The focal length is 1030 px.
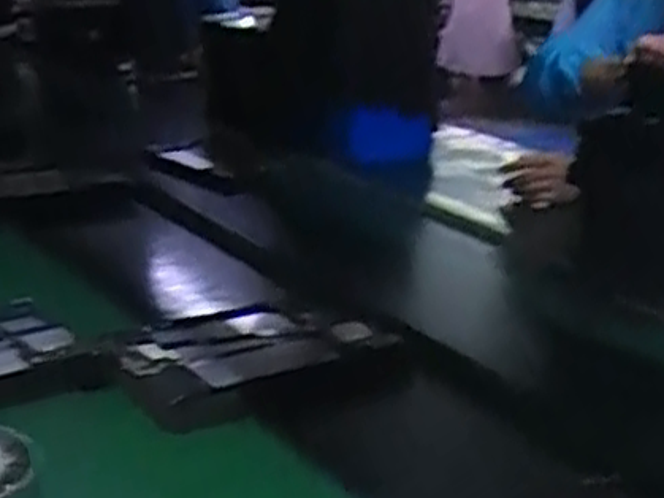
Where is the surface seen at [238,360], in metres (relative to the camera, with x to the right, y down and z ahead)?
(-0.085, 0.101, 0.924)

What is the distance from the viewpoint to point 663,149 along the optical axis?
49.33 inches

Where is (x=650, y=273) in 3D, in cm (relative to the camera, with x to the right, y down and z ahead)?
(40.6, 3.2, 132.8)

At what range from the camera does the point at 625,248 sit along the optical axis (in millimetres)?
1332

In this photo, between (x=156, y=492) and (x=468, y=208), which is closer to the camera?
(x=156, y=492)

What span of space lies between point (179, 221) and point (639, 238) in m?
0.608

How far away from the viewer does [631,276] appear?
134.0cm

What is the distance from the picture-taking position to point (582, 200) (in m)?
1.305

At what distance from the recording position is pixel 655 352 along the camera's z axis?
109.8cm

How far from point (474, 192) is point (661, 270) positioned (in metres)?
0.370

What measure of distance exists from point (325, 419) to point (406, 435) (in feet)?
0.321

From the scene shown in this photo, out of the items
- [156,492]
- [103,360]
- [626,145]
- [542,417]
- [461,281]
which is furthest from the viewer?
[461,281]

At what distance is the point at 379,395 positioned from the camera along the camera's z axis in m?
0.974

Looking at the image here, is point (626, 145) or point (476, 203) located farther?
point (476, 203)

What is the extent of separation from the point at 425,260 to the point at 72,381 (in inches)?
32.51

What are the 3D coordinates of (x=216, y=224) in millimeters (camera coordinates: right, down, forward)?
(-161, -34, 1429)

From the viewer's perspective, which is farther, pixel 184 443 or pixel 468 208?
pixel 468 208

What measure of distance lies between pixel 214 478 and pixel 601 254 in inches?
30.49

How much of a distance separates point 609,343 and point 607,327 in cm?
2.0

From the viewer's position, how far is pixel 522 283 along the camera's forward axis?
1.463 meters

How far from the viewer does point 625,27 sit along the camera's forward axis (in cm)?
174.7

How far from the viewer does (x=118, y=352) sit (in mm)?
868

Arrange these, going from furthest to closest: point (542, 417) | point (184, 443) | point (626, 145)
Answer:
point (626, 145)
point (542, 417)
point (184, 443)
